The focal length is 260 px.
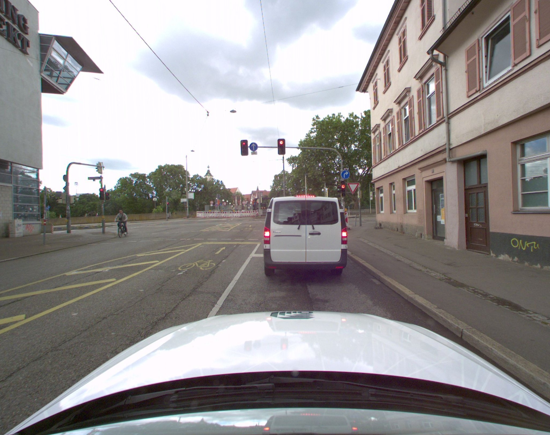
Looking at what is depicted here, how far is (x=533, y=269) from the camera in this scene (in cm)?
571

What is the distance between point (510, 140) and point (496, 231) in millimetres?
2454

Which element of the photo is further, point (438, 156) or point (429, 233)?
point (429, 233)

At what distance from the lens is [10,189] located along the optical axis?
57.9 feet

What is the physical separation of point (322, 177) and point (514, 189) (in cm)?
3541

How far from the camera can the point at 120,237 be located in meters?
16.9

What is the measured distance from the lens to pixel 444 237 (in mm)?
9873

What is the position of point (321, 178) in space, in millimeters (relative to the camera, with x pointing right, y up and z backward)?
(7457, 6138, -40927)

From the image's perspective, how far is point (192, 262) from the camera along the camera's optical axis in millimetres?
7978

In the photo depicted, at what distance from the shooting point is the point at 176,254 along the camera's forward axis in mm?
9348

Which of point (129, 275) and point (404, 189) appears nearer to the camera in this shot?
point (129, 275)

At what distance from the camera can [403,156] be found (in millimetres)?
13252

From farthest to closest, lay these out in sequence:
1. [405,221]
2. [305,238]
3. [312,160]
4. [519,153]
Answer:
1. [312,160]
2. [405,221]
3. [519,153]
4. [305,238]

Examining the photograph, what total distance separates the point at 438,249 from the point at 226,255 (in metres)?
7.34

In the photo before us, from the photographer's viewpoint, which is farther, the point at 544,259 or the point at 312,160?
the point at 312,160

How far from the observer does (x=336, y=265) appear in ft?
18.0

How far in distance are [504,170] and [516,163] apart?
29 cm

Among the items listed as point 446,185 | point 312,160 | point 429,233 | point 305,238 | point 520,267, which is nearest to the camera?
point 305,238

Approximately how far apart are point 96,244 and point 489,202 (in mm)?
16718

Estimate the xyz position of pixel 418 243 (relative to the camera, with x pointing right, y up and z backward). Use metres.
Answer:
(5.86, -1.03, -10.36)

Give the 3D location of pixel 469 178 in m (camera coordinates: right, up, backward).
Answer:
(6.62, 1.29, -8.49)

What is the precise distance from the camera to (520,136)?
618 centimetres

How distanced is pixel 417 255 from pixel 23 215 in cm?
2409
